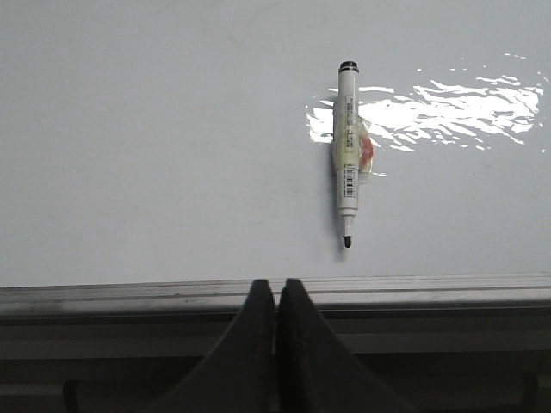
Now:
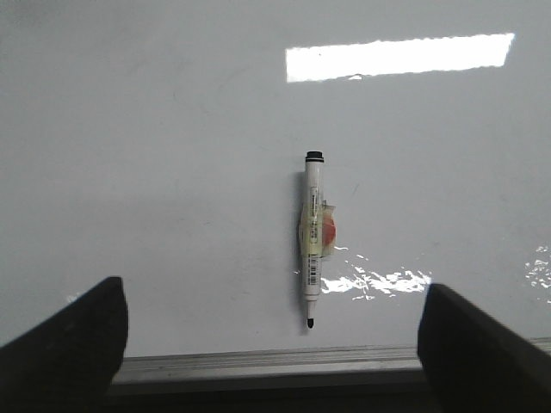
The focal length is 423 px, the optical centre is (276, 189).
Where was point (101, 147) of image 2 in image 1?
[127, 74]
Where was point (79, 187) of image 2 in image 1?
[102, 110]
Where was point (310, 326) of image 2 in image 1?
[347, 246]
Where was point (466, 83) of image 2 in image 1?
[504, 10]
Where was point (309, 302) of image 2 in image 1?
[346, 217]
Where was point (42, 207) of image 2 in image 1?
[63, 129]
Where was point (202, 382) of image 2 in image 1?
[224, 310]
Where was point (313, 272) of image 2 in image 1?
[350, 183]
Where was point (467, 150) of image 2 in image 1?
[513, 72]
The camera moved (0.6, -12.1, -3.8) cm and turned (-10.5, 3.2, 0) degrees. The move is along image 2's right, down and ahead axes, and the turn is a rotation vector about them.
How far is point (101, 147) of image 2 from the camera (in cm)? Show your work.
Same point in image 1: (127, 74)
Lens distortion: small
With the camera's turn undone = (127, 74) rotated by (10.5, -3.2, 0) degrees = (88, -18)
Disparity in y = -18 − 147 = -165 px
Pixels from centre = -18 − 189 = -207 px
Depth = (focal length × move down − pixels from centre × move ahead) / disparity = (423 × (-12.1) − (-207) × (-3.8)) / (-165) = (-5118.3 − 786.6) / (-165) = -5904.9 / (-165) = 35.8 cm
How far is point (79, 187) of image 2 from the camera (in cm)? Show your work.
Same point in image 1: (102, 110)
Lens distortion: small
With the camera's turn undone = (102, 110) rotated by (10.5, -3.2, 0) degrees = (63, 23)
Disparity in y = 23 − 187 = -164 px
Pixels from centre = 23 − 189 = -166 px
Depth = (focal length × move down − pixels from centre × move ahead) / disparity = (423 × (-12.1) − (-166) × (-3.8)) / (-164) = (-5118.3 − 630.8) / (-164) = -5749.1 / (-164) = 35.1 cm
